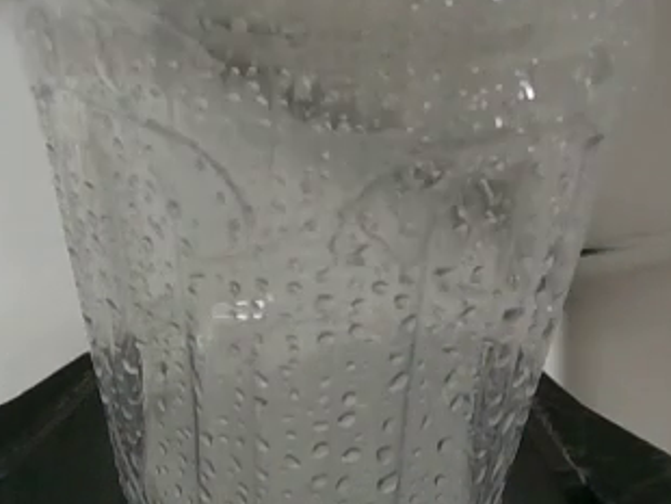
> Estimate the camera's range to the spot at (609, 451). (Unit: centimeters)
9.2 centimeters
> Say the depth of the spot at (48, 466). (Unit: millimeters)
99 millimeters
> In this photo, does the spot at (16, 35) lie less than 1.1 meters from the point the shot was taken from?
yes
